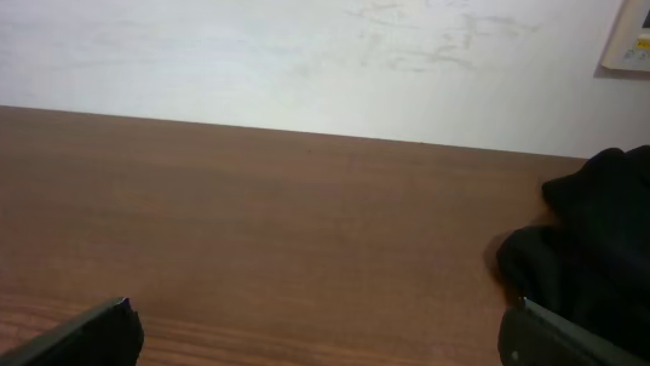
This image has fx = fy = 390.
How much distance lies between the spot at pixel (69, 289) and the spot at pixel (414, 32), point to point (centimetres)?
About 50.8 cm
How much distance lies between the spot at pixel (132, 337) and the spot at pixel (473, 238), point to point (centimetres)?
About 38.2 cm
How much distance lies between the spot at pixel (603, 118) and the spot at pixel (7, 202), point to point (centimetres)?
About 79.5 cm
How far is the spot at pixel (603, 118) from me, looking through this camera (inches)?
About 23.5 in
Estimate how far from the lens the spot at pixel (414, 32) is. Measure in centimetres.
About 55.1 cm
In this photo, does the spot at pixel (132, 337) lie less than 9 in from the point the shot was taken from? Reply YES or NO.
YES
